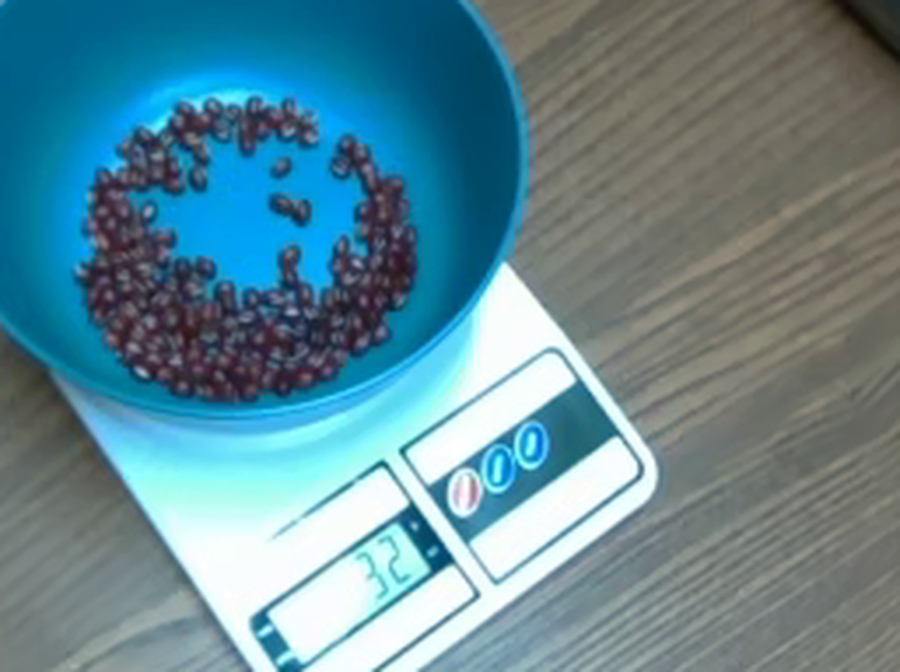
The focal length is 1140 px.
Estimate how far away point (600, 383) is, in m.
0.418
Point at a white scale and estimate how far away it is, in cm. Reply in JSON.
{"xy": [369, 523], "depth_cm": 37.5}
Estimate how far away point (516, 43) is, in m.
0.462
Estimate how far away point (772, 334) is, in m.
0.429
